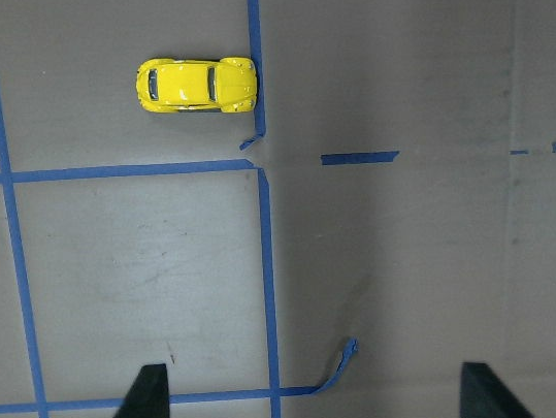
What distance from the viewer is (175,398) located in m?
0.511

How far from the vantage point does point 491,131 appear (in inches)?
17.94

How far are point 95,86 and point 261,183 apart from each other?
0.588 ft

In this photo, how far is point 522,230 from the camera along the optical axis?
477 mm

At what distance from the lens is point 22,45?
0.433 m

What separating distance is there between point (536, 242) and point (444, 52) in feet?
0.697

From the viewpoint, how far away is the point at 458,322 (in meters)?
0.497

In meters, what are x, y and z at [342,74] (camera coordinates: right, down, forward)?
(0.061, -0.126, 0.443)

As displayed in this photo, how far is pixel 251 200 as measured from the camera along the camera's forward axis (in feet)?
1.533

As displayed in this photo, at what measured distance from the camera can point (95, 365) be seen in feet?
1.645

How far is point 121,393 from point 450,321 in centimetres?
35.2

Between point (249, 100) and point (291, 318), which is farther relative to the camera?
point (291, 318)

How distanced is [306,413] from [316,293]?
136 millimetres

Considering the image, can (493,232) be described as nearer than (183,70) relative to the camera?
No

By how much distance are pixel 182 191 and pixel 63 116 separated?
0.427 feet

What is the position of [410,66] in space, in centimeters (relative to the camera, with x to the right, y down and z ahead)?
(12.4, -13.4, 44.2)

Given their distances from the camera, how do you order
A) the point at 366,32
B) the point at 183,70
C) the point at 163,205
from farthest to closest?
the point at 163,205 → the point at 366,32 → the point at 183,70

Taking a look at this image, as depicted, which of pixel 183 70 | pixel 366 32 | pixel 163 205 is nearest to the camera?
pixel 183 70

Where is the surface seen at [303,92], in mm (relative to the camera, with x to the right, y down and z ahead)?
(24, -110, 447)

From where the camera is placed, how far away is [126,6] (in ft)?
1.404

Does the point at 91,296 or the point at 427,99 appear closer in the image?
the point at 427,99

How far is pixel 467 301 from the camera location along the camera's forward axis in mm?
492

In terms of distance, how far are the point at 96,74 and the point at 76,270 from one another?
0.633 feet
